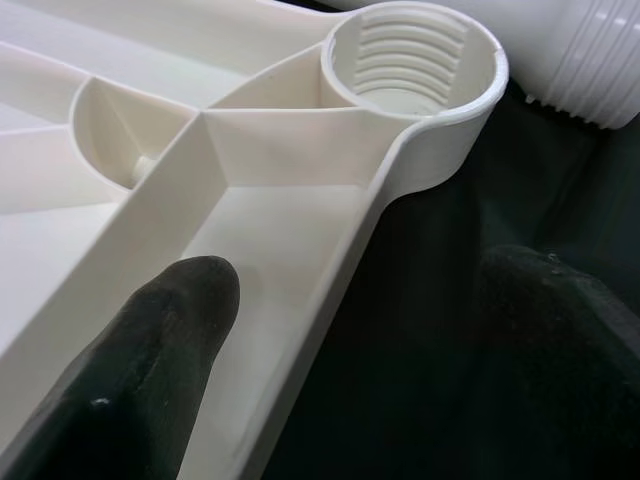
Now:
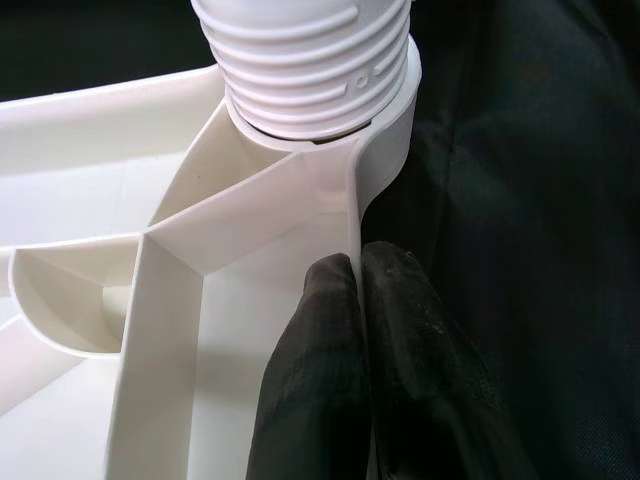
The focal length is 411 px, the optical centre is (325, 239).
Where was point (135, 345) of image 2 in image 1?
moved
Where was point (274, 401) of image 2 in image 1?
on the gripper
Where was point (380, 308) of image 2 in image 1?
on the gripper
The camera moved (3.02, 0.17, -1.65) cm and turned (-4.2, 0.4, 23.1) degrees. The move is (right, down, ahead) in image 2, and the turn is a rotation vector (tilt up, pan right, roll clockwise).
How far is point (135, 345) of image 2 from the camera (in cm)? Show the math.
In image 1: it moved, so can't triangulate
Estimated depth ≈ 11.8 cm
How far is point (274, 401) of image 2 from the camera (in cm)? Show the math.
In image 1: it moves with the camera, so can't triangulate
Estimated depth ≈ 6.0 cm
